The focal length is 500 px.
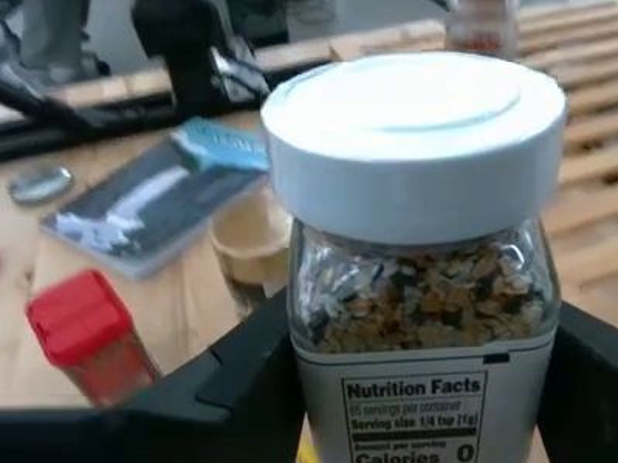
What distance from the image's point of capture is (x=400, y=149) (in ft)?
0.20

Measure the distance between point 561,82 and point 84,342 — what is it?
0.32 m

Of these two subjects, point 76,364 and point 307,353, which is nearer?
point 307,353

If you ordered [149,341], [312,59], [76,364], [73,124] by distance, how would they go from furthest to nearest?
[312,59], [73,124], [149,341], [76,364]

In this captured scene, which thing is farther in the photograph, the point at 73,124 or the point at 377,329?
the point at 73,124

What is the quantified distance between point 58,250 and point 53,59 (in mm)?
2005

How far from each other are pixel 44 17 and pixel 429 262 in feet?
7.92

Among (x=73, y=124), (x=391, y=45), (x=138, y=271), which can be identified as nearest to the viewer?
(x=391, y=45)

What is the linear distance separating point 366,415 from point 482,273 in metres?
0.03

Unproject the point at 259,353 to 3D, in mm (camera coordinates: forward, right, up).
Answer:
(74, -7, -18)

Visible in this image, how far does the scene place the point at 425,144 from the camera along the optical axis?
6.2 cm

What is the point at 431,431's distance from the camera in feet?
0.27

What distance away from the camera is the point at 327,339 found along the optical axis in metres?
0.07

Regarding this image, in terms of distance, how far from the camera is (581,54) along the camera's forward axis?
0.31 meters

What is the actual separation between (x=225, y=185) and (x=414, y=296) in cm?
46.7

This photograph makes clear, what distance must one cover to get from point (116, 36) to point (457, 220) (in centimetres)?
301.7

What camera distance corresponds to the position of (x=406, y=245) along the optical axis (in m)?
0.07

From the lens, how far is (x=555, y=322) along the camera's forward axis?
75mm

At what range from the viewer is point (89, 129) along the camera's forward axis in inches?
24.29

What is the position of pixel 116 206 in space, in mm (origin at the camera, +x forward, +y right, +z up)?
(515, -184, 24)

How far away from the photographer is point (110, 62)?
8.160ft

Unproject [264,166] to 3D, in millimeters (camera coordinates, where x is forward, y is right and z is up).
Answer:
(538, -45, 68)

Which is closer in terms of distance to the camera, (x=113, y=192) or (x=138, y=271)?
(x=138, y=271)
